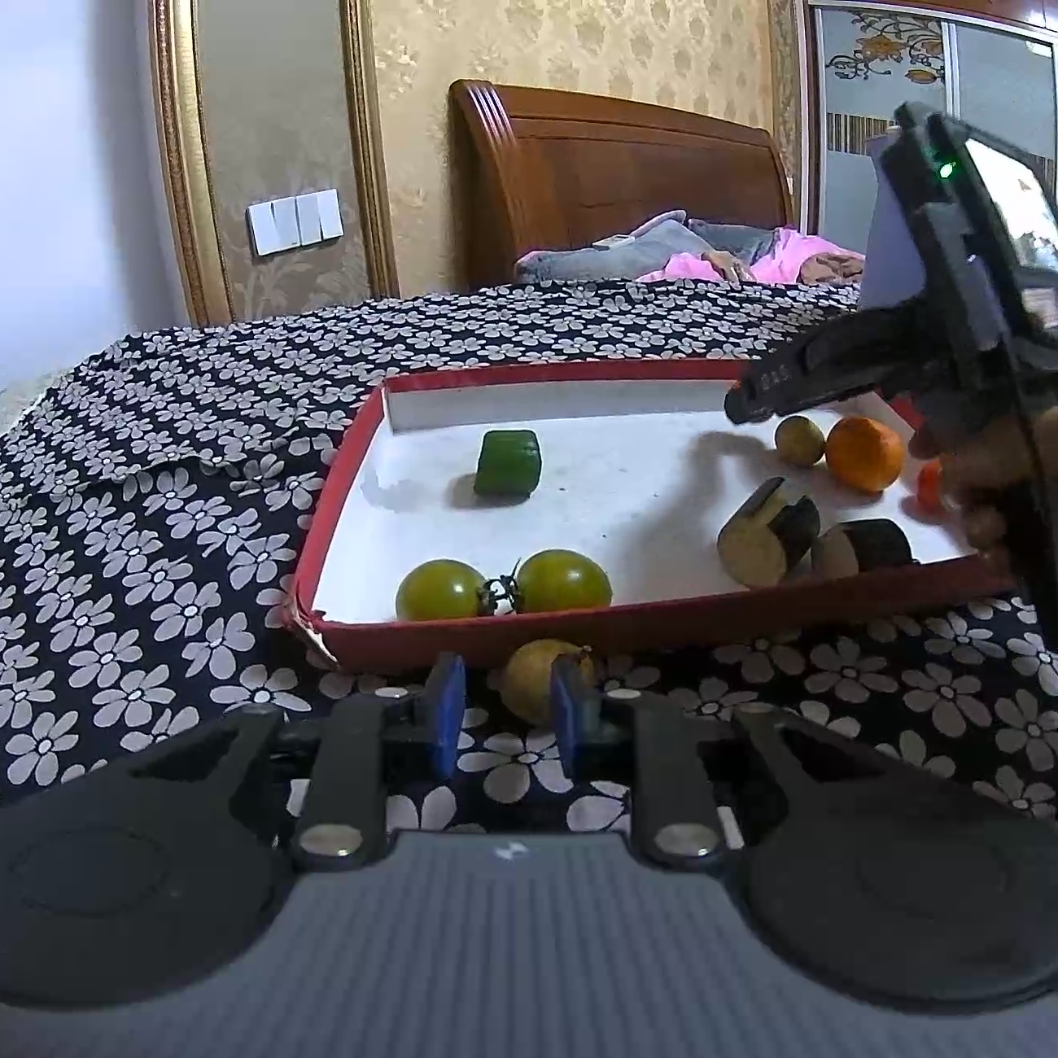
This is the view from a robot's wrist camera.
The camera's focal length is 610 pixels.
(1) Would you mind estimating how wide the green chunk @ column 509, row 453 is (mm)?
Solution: ~29 millimetres.
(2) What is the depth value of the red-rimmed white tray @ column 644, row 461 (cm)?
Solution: ~31.5 centimetres.
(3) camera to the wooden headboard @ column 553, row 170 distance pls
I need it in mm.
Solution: ~1213 millimetres.
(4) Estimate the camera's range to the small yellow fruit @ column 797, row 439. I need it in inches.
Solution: ~11.6 inches.
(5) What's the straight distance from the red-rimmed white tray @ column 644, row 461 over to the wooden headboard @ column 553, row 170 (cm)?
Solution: ~117.7 centimetres.
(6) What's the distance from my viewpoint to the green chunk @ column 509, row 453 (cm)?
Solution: ~28.3 centimetres.
